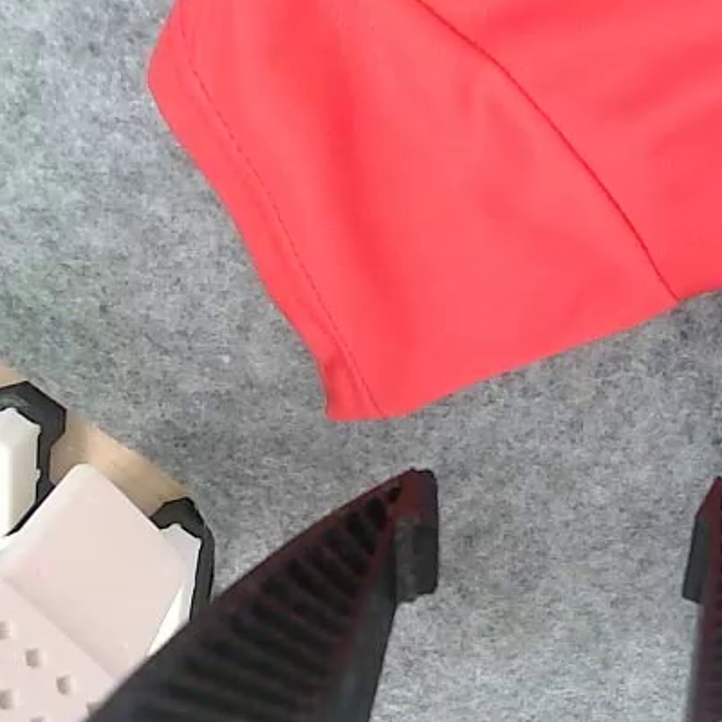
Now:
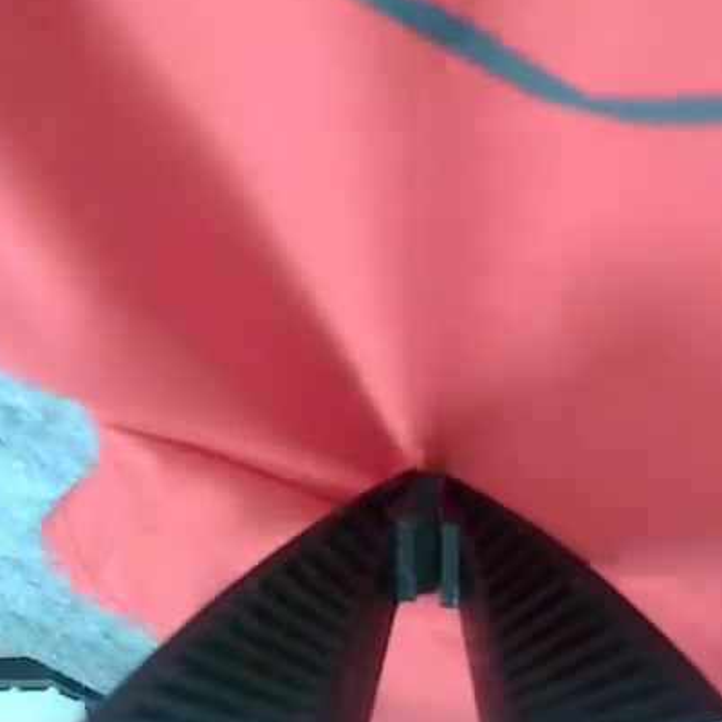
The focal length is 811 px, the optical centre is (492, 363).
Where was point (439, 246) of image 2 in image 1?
out of view
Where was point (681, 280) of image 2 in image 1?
out of view
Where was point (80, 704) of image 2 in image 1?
[36, 421]
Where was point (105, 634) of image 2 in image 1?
[103, 305]
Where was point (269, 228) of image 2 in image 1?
out of view
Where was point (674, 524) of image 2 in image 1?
[613, 81]
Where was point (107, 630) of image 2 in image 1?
[107, 299]
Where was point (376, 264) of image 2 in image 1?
out of view
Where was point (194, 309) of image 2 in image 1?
out of view
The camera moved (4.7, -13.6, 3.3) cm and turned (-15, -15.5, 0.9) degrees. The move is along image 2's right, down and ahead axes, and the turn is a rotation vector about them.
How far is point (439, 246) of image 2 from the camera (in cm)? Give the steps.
Same point in image 1: out of view, so can't triangulate
Depth by eye ≈ 10.2 cm
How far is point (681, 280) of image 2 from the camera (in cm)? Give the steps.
Same point in image 1: out of view, so can't triangulate
Depth by eye ≈ 9.6 cm
